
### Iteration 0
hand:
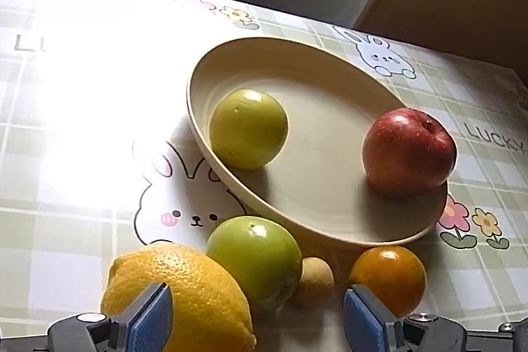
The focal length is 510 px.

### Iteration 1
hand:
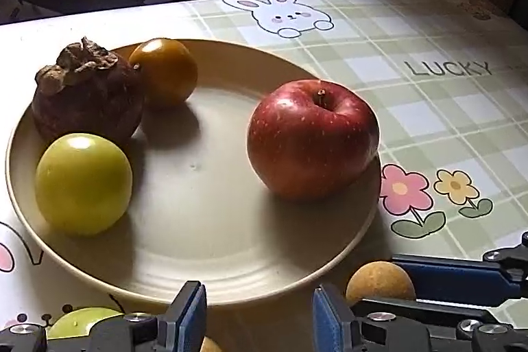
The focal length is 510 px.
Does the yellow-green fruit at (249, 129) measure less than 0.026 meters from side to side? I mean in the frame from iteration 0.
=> no
